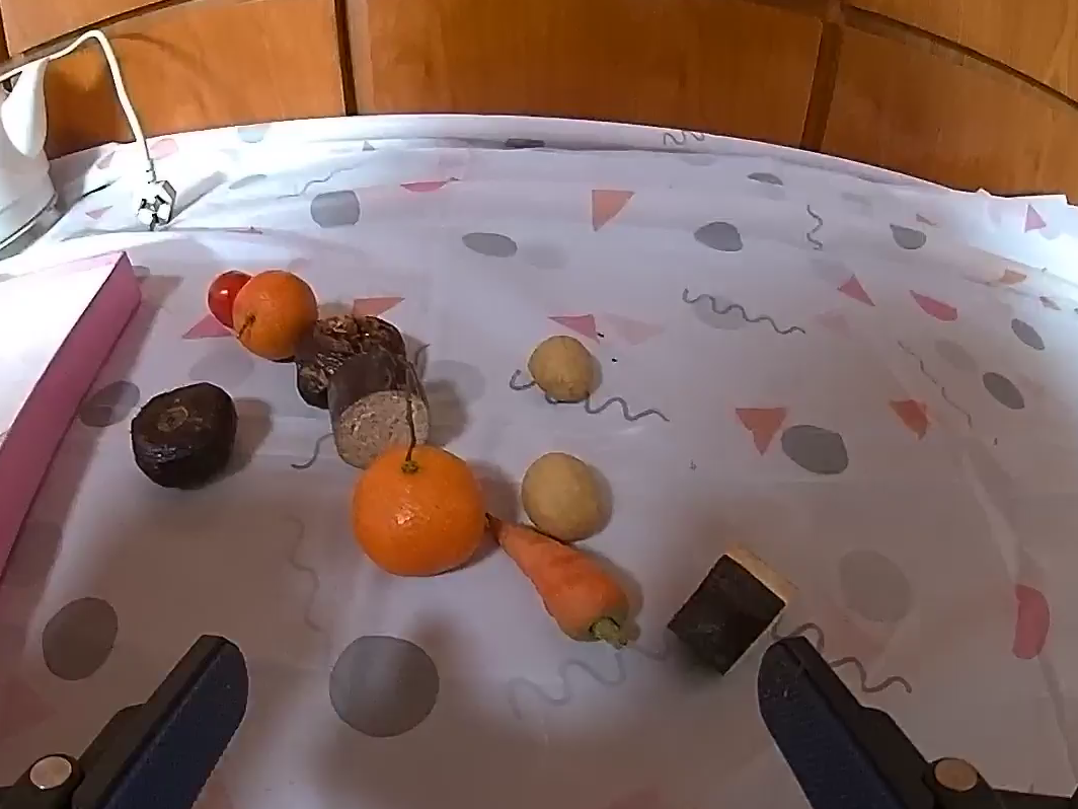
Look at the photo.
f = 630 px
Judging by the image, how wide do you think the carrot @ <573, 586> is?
1.9 centimeters
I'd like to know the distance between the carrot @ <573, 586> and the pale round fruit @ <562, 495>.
3.4 centimeters
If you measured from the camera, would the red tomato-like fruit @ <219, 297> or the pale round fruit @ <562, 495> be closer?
the pale round fruit
